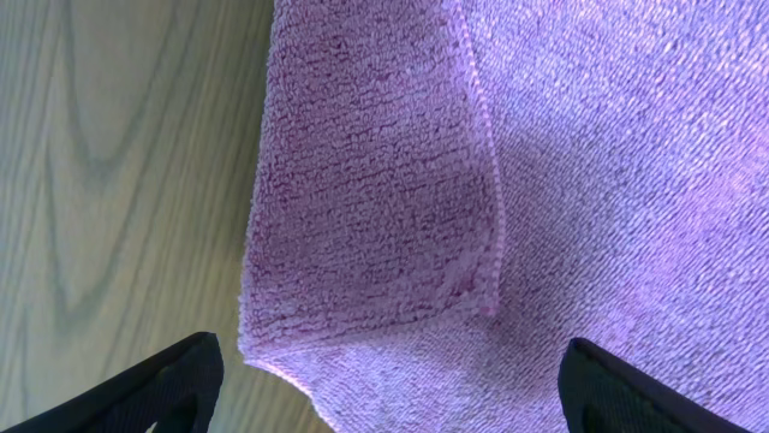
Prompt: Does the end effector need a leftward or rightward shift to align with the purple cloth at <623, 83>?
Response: right

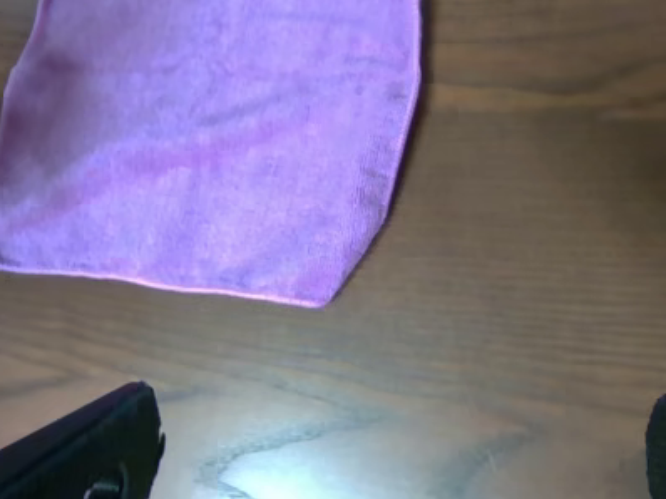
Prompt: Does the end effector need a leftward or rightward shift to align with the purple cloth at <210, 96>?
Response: left

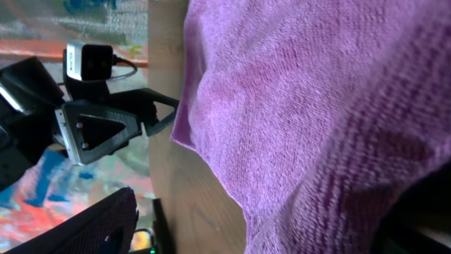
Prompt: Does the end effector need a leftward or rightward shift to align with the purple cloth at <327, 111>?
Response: right

